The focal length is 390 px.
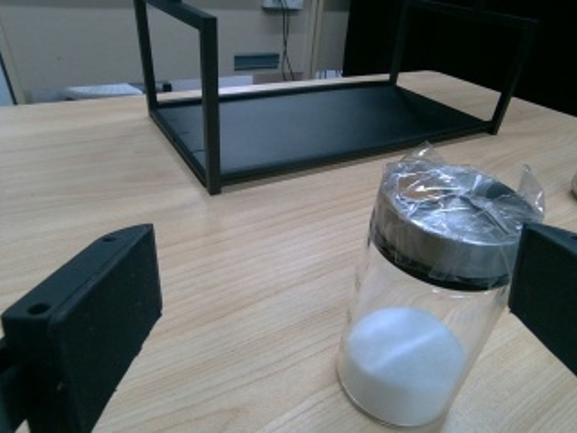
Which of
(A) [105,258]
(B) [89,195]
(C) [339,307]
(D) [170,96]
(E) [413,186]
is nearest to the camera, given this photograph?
(A) [105,258]

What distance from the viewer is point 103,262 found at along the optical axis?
75 mm

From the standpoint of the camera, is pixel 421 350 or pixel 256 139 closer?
pixel 421 350

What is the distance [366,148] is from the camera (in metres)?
0.464

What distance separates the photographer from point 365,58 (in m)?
1.613

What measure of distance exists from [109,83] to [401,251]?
5.629 feet

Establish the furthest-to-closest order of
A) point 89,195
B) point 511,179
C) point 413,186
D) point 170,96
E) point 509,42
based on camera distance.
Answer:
point 509,42 → point 170,96 → point 511,179 → point 89,195 → point 413,186

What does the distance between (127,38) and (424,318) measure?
1.694m

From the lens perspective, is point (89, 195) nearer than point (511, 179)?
Yes

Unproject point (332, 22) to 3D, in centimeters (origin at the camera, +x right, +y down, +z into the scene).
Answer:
(20.1, -87.9, 177.1)

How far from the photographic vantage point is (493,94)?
0.787 meters

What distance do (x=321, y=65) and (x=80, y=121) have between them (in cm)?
154.3

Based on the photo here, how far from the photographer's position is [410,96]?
2.244 feet

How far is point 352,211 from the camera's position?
1.200ft

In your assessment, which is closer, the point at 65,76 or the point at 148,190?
the point at 148,190

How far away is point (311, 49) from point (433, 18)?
76.4 cm

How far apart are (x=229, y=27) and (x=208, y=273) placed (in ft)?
5.443

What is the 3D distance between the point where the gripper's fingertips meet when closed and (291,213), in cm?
24.4

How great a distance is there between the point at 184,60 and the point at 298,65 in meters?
0.549

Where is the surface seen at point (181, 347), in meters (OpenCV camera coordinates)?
(-0.062, 0.076, 0.226)

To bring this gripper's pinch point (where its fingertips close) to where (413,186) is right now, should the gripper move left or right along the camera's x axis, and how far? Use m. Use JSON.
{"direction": "right", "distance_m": 0.040}

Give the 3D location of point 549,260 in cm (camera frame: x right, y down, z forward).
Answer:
(5.7, 1.0, 8.4)

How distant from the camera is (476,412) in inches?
8.12

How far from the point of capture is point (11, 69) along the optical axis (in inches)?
55.05

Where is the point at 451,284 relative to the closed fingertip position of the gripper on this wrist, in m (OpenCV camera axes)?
(0.050, 0.017, 0.031)

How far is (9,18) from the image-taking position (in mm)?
1321

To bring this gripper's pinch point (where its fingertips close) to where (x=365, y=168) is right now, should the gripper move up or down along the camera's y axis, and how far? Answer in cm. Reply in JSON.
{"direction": "up", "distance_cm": 6.2}
